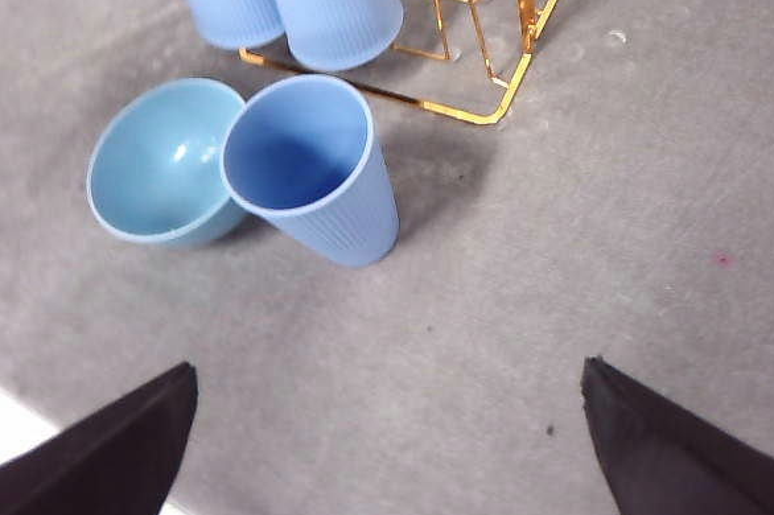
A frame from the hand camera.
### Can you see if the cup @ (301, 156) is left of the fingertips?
yes

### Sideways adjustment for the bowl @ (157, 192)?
That's 166 millimetres left.

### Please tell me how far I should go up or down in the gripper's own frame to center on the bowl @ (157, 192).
Go 52 millimetres down.

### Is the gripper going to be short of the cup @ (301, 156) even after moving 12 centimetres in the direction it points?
yes

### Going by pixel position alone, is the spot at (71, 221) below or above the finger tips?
In the image, the spot at (71, 221) is above the finger tips.

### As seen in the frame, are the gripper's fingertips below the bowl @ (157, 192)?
Yes.

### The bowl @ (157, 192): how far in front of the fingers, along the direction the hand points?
306 millimetres ahead.

